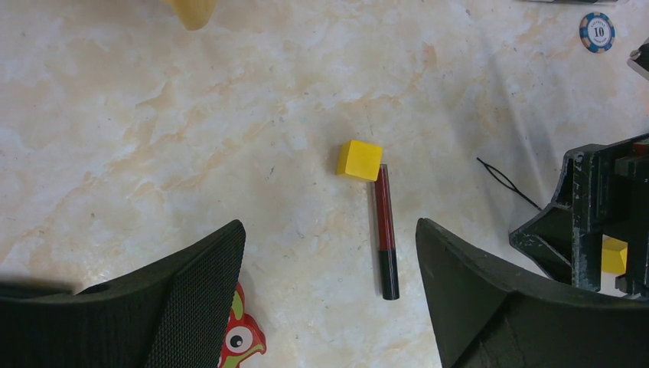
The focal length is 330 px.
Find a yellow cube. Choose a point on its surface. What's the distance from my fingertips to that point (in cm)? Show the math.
Where the fingertips would meet: pixel (329, 227), depth ≈ 14.9 cm
Yellow cube: pixel (359, 161), depth ≈ 23.6 cm
Forward = object depth − fingertip depth = 23.6 − 14.9 = 8.7 cm
Right of the fingertips ≈ 2.1 cm
Down from the fingertips ≈ -3.5 cm
Total distance = √(forward² + right² + down²) = √(8.7² + 2.1² + (-3.5)²) = 9.6 cm
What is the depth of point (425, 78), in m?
0.28
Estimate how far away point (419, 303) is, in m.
0.27
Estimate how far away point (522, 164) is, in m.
0.30
